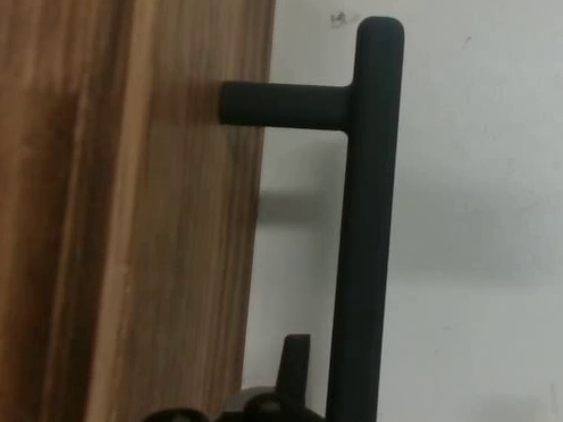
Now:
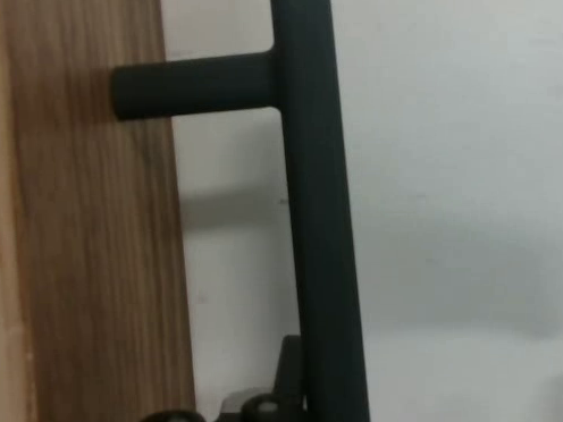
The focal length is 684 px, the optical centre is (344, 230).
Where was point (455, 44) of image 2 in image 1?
out of view
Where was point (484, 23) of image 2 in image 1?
out of view
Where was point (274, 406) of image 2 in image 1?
on the gripper
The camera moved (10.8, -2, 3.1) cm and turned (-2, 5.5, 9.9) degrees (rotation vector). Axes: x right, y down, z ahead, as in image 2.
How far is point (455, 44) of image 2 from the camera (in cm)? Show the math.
Match in image 1: out of view, so can't triangulate
Depth by eye ≈ 24.8 cm
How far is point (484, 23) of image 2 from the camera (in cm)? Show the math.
Match in image 1: out of view, so can't triangulate
Depth by eye ≈ 24.8 cm
